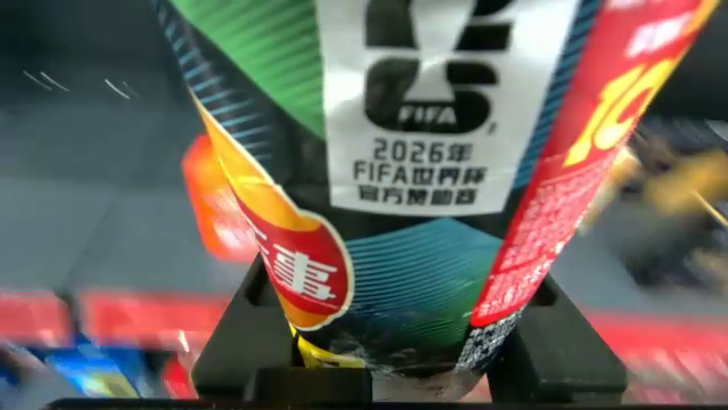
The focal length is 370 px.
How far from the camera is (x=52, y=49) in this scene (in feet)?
1.391

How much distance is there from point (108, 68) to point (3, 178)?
6.53 inches

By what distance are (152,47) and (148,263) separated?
27.6 cm

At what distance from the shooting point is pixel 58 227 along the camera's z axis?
0.325 meters

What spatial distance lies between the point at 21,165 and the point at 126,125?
10.9cm

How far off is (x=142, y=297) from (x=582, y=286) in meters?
0.400

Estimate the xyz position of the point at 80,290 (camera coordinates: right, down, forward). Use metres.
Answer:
(-0.219, 0.067, 0.285)

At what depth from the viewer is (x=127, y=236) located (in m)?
0.323

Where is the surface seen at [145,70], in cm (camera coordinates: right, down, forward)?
(-26.4, -16.4, 44.6)

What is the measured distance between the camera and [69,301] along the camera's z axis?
0.287 m

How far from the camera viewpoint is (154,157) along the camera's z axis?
0.405 meters

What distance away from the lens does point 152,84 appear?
459mm

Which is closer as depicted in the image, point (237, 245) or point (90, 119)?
point (237, 245)

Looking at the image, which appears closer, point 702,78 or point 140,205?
point 140,205

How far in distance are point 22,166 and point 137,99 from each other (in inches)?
5.74

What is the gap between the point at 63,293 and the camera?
0.933 ft

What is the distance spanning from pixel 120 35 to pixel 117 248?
0.264 metres

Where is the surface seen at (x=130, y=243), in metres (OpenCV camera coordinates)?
(-0.201, 0.033, 0.318)

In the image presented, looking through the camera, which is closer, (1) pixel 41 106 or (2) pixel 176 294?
(2) pixel 176 294

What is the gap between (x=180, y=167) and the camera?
396 mm

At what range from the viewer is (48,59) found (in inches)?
16.97
